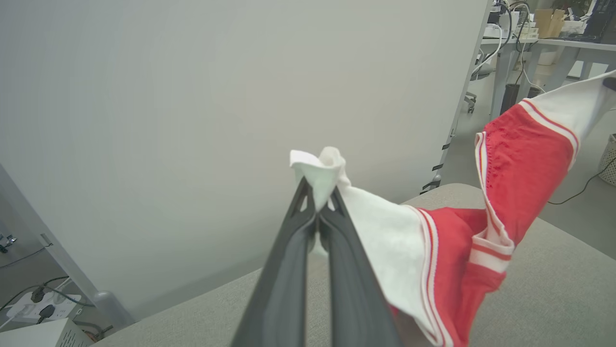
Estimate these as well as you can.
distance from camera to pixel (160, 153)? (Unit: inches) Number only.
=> 18.9
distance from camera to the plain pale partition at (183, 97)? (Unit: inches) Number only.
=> 17.8
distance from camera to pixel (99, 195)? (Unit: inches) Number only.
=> 18.3
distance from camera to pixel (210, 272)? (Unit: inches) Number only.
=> 26.8
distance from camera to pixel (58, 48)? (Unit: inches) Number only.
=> 13.5
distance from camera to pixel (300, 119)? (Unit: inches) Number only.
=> 22.9
